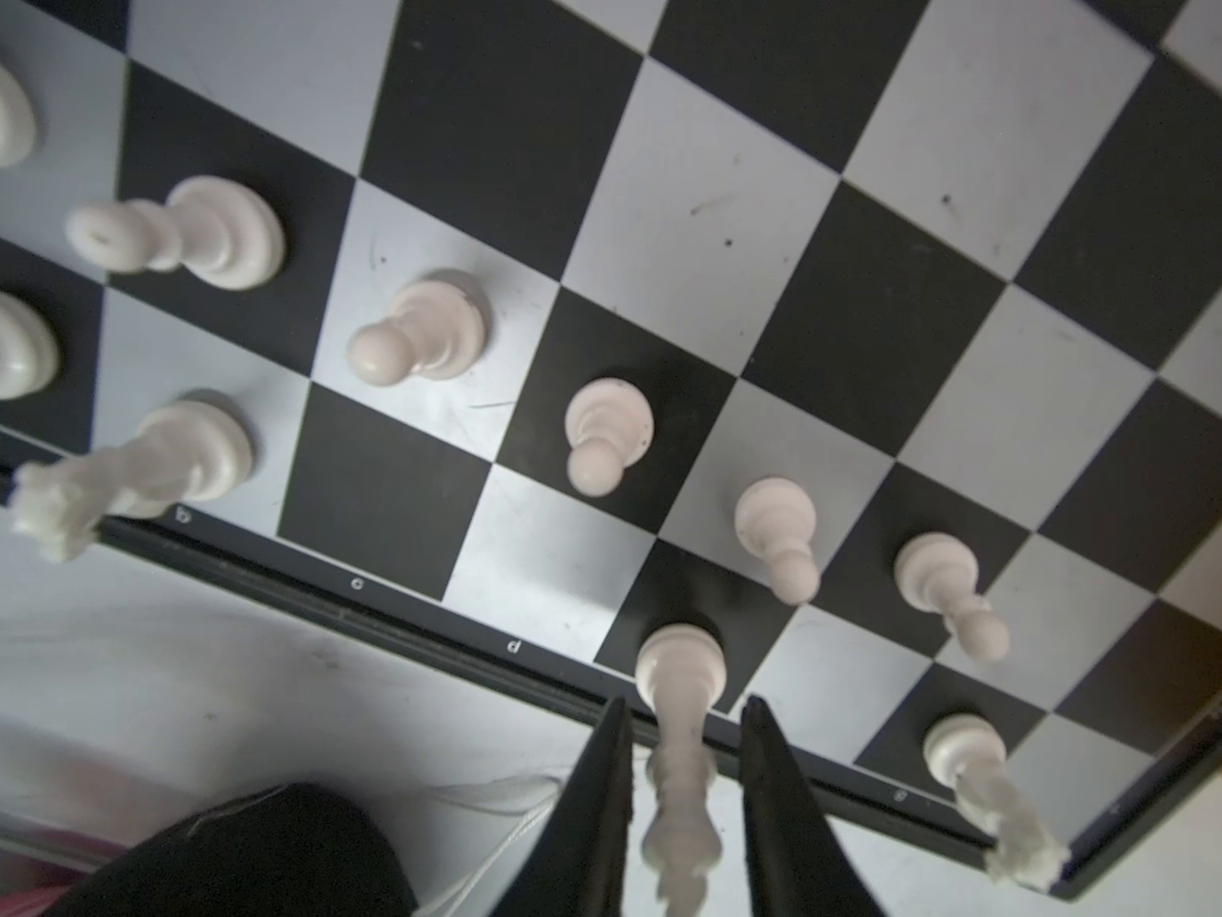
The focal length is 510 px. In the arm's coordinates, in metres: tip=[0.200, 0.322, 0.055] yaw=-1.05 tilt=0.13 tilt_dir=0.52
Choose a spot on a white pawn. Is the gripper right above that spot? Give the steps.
White pawn: pixel (214, 231)
Where the gripper would land: (675, 727)
Error right in the picture ≈ -0.071 m
Error up in the picture ≈ 0.080 m
Picture right, in the arm's axes = (cos(yaw), sin(yaw)) = (cos(-1.05), sin(-1.05)) = (0.498, -0.867)
Picture up, in the arm's axes = (-sin(yaw), cos(yaw)) = (0.867, 0.498)
Move = error right × picture right + error up × picture up = -0.071 × (0.498, -0.867) + 0.080 × (0.867, 0.498) = (0.034, 0.101) m
Target = tip + move = (0.200, 0.322) + (0.034, 0.101) = (0.234, 0.423) m
Distance to move = √(0.034² + 0.101²) = 0.107 m
Lined up (within 0.02 m)? 0.107 ≥ 0.02, so no
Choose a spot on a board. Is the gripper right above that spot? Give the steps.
Board: pixel (994, 265)
Where the gripper would land: (675, 727)
Error right in the picture ≈ 0.056 m
Error up in the picture ≈ 0.075 m
Picture right, in the arm's axes = (cos(yaw), sin(yaw)) = (cos(-1.05), sin(-1.05)) = (0.498, -0.867)
Picture up, in the arm's axes = (-sin(yaw), cos(yaw)) = (0.867, 0.498)
Move = error right × picture right + error up × picture up = 0.056 × (0.498, -0.867) + 0.075 × (0.867, 0.498) = (0.093, -0.011) m
Target = tip + move = (0.200, 0.322) + (0.093, -0.011) = (0.293, 0.311) m
Distance to move = √(0.093² + (-0.011)²) = 0.094 m
Lined up (within 0.02 m)? 0.094 ≥ 0.02, so no
